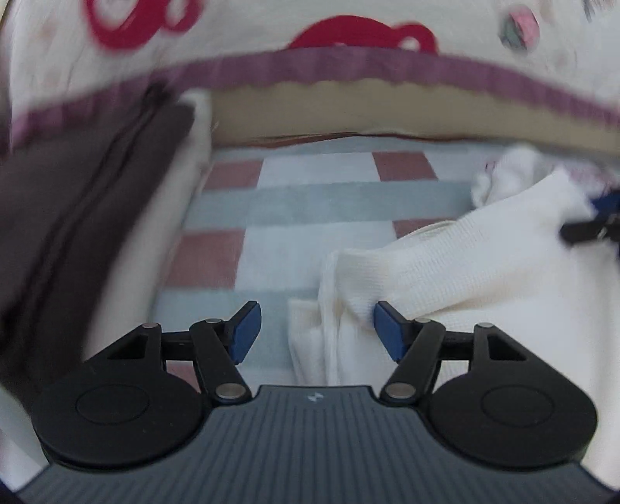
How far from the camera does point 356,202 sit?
0.284m

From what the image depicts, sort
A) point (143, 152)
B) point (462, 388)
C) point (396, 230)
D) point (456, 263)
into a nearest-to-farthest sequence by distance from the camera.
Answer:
point (462, 388), point (456, 263), point (143, 152), point (396, 230)

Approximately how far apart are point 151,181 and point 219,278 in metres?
0.099

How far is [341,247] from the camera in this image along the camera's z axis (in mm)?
243

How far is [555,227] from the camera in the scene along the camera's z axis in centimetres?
14.6

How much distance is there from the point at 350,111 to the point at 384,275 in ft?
0.921

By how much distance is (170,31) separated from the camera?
265mm

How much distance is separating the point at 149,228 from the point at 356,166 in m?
0.232

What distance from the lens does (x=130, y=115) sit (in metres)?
0.228

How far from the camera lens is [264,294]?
21.5 centimetres

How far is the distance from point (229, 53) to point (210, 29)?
0.044 m

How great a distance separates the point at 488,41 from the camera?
10.36 inches

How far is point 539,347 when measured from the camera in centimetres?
12.3

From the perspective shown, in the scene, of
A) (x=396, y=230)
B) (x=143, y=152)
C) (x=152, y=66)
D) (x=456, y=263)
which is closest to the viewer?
(x=456, y=263)

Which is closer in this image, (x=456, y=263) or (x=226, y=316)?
(x=456, y=263)

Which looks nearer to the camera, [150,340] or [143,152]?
[150,340]

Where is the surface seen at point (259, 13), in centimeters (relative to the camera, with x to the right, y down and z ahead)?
(-6.4, -27.0, 26.1)

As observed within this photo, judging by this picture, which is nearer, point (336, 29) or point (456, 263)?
point (456, 263)

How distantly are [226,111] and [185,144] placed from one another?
103 millimetres

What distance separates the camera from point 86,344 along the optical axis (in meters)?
0.118

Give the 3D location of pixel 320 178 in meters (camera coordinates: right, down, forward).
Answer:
(0.008, -0.070, 0.315)

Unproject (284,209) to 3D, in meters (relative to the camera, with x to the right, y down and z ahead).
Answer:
(-0.028, -0.031, 0.282)

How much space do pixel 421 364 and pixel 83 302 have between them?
164 millimetres
